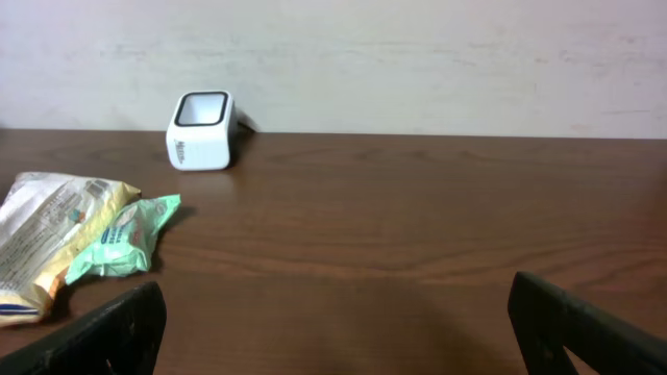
Compared with panning left, does panning the camera right carry more or less chance of the white barcode scanner blocking the middle of the view?
Answer:
Less.
To measure how far the white barcode scanner is from the gripper, holding the tape's zero end at the white barcode scanner, which way would the tape run as seen from the camera, left or right?
Answer:
Right.
Suppose a half-photo thumbnail must include the part of the yellow snack bag @ x=60, y=207. Which half, right or left, should it show?
Answer:
Left.
Suppose the robot wants the yellow snack bag @ x=60, y=207 dead centre in its view. Should it rotate the camera right or left?
Answer:
Left.
In an upside-down mirrored copy of this picture, flipped only top to bottom, which half holds the green packet @ x=117, y=255: left or right?
Answer:
Left.
